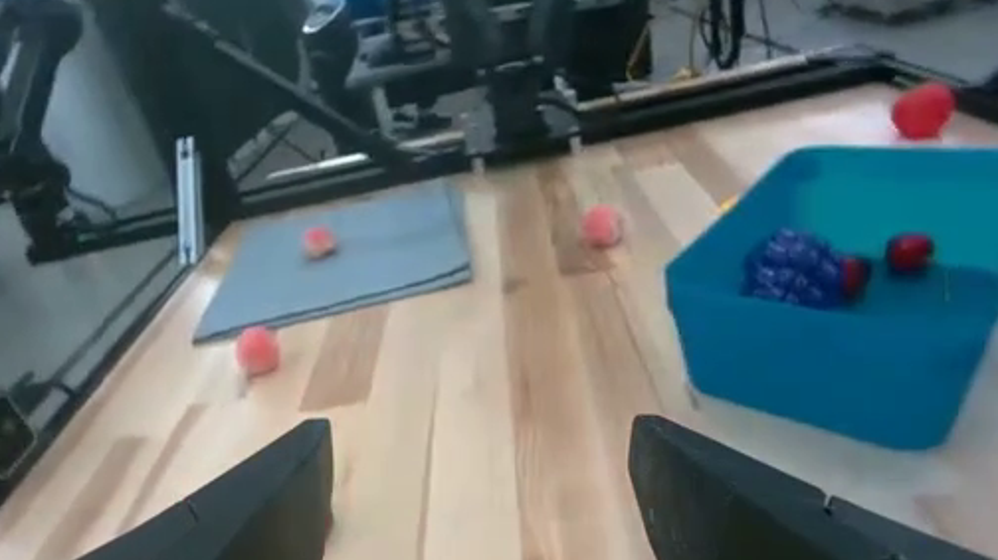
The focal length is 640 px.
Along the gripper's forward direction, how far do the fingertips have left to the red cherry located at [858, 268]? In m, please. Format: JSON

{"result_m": 0.247}

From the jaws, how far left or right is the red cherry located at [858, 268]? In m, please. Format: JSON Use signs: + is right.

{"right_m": 0.231}

